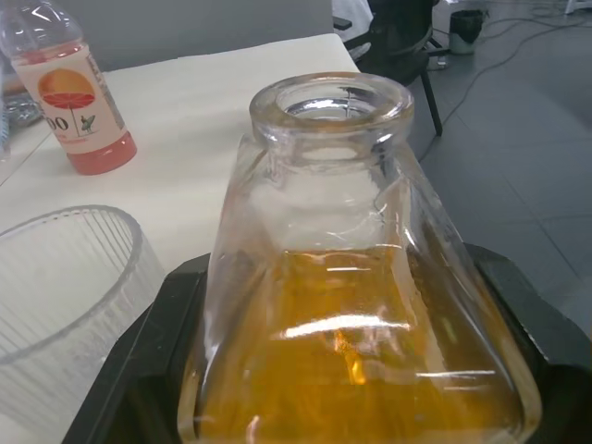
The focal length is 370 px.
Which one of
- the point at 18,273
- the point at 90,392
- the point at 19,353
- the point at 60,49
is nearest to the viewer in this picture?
the point at 90,392

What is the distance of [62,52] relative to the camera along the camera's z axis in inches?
11.61

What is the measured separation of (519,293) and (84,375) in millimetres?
114

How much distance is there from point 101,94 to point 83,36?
0.048 metres

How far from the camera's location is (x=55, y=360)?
3.89 inches

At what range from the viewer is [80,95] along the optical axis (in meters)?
0.313

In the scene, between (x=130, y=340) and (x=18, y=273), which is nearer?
(x=130, y=340)

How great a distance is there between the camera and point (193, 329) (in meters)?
0.063

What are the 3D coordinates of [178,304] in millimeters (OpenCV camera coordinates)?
(-21, 15, 66)

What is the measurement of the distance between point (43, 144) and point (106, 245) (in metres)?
0.364

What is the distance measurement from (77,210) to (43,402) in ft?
0.230

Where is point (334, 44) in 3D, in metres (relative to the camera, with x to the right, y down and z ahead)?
(0.059, -0.270, 0.556)

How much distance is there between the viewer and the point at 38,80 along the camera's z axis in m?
0.301

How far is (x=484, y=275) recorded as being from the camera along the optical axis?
2.70 inches

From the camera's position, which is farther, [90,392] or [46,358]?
[46,358]

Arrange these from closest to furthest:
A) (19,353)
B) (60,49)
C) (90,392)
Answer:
(90,392), (19,353), (60,49)

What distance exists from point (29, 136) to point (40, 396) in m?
0.452

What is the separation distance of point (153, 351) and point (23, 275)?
11.3 centimetres

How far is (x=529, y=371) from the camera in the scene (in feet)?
0.189

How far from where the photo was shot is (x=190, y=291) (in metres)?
0.069

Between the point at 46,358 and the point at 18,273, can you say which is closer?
the point at 46,358

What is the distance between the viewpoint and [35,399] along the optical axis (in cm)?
10.7

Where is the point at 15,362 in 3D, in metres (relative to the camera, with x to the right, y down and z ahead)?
(-0.074, 0.037, 0.095)
